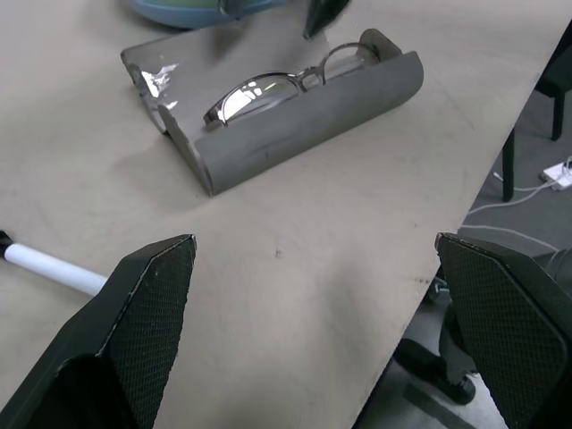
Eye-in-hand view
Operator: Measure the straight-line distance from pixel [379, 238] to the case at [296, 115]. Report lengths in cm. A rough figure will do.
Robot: I'd say 8 centimeters.
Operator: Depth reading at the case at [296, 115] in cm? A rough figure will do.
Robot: Maybe 19 centimeters.
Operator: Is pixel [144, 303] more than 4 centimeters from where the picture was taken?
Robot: yes
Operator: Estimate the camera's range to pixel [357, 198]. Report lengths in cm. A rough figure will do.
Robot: Its depth is about 18 centimeters.
